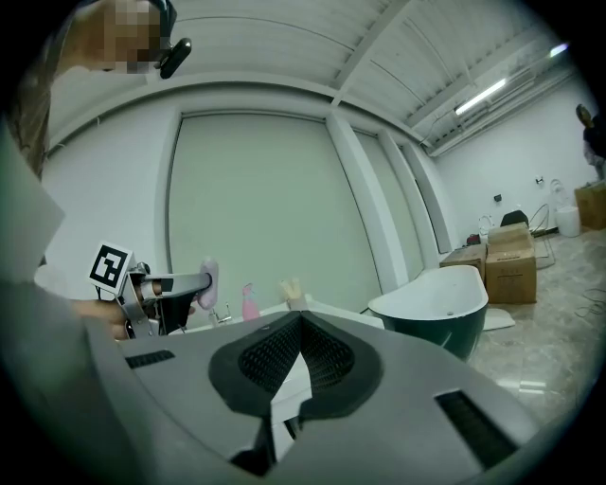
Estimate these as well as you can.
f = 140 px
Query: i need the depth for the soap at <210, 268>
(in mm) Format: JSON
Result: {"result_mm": 211}
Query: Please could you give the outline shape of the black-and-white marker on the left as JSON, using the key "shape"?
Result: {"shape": "square"}
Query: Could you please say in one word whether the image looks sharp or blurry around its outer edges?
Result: Blurry
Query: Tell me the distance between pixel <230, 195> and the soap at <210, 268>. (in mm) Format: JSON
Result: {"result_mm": 915}
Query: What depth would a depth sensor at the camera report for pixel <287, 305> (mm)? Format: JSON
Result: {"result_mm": 759}
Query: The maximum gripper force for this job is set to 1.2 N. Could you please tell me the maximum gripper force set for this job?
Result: It is 1.2 N.
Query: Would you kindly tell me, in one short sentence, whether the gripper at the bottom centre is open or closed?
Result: The gripper's tips look closed together.
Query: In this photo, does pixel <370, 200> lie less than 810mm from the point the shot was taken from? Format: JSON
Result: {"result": false}
